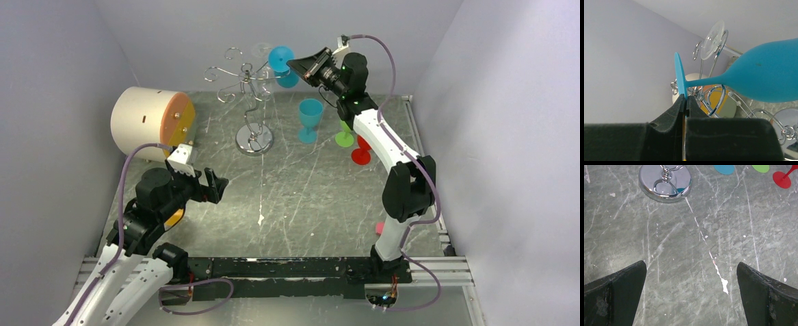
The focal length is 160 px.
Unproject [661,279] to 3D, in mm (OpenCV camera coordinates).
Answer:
(-66, 75, 351)

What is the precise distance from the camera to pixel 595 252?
1.132 ft

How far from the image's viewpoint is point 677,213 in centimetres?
41.6

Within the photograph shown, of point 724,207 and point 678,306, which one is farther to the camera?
point 724,207

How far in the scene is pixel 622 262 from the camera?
1.143 ft

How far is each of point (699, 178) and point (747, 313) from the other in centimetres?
43.7

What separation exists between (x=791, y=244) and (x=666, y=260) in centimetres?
37.4

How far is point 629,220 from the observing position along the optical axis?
0.385 metres

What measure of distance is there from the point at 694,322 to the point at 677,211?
272mm

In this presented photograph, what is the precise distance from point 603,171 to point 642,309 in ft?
1.188

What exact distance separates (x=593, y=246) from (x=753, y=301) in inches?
13.99

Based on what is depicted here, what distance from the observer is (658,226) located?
0.393 m

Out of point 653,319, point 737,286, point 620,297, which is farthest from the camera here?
point 737,286

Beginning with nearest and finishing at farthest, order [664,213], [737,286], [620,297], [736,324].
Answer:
[620,297] → [736,324] → [737,286] → [664,213]

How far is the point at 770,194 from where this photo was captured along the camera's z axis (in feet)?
1.665

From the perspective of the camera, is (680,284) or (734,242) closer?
(680,284)

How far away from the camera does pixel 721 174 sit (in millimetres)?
495

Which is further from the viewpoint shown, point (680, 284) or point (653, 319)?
point (680, 284)

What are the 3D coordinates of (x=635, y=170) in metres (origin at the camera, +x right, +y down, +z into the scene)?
(-0.153, -0.209, 0.437)

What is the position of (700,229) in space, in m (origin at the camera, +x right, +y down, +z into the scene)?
(0.026, -0.043, 0.413)

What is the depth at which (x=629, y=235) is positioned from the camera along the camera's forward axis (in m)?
0.371

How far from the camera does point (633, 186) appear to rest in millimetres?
418

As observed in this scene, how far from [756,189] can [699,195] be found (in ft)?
0.665
